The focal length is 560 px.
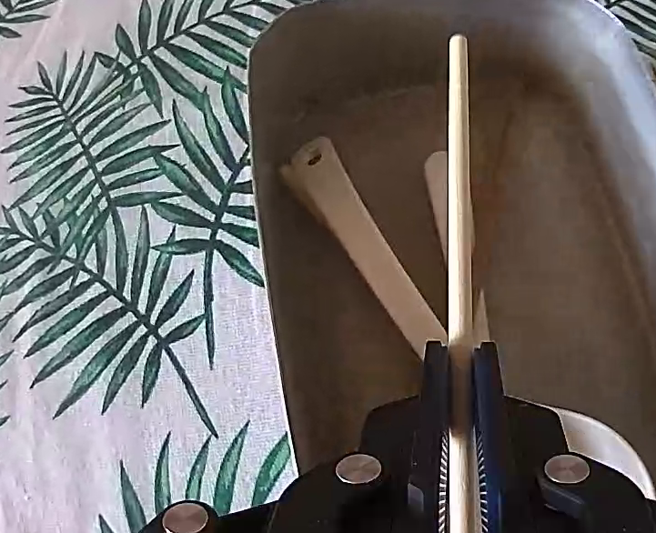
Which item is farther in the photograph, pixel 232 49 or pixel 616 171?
pixel 232 49

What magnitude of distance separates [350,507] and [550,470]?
30mm

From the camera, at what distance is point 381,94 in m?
0.201

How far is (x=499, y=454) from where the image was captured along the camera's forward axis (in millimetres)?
81

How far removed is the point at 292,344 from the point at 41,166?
0.439 ft

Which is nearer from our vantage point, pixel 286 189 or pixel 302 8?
pixel 302 8

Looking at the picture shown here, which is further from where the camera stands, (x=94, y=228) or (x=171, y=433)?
(x=94, y=228)

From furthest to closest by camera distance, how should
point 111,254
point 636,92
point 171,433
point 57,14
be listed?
point 57,14 > point 111,254 > point 171,433 > point 636,92

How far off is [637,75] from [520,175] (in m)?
0.058

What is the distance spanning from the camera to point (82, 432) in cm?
17.6

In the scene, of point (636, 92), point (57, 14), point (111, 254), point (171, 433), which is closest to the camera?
point (636, 92)

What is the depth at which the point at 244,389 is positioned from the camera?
177mm

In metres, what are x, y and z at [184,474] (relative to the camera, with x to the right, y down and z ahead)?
(-0.049, 0.067, 0.169)

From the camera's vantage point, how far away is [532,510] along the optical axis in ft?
0.234

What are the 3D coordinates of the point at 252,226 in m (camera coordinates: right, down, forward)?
(-0.027, -0.014, 0.197)

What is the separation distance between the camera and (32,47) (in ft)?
0.788

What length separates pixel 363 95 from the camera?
7.87 inches

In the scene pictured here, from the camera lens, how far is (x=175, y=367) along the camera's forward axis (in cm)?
18.2

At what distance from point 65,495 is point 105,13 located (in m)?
0.212

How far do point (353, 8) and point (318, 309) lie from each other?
0.097 m

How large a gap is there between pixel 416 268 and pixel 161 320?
0.292 feet

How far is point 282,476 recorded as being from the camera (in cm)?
16.7

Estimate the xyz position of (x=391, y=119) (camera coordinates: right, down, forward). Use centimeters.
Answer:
(2.3, -5.4, 20.2)
